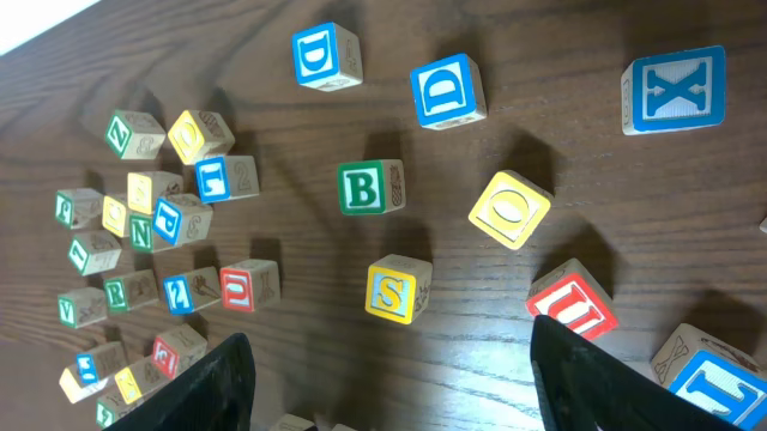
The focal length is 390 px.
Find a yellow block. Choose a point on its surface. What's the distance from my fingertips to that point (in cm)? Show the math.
Where the fingertips would meet: pixel (378, 356), depth ≈ 9.5 cm
Yellow block: pixel (512, 207), depth ≈ 18.8 cm
Forward = object depth − fingertip depth = 18.8 − 9.5 = 9.3 cm
Right of the fingertips ≈ 6.4 cm
Down from the fingertips ≈ -3.8 cm
Distance = √(forward² + right² + down²) = √(9.3² + 6.4² + (-3.8)²) = 11.9 cm
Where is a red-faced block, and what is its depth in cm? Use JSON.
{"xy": [568, 297], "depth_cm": 18.2}
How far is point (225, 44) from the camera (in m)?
0.293
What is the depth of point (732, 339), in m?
0.181
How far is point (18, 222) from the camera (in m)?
0.476
